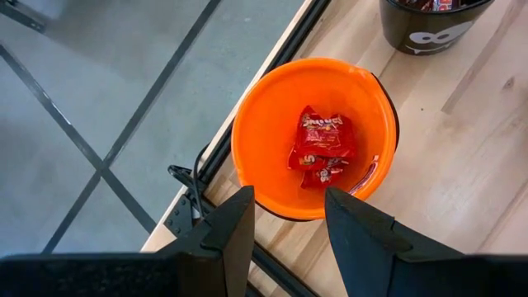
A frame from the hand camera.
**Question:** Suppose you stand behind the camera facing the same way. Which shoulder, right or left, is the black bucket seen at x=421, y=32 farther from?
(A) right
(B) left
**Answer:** B

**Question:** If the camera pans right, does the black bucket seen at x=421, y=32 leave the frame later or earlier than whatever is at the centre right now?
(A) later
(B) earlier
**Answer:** A

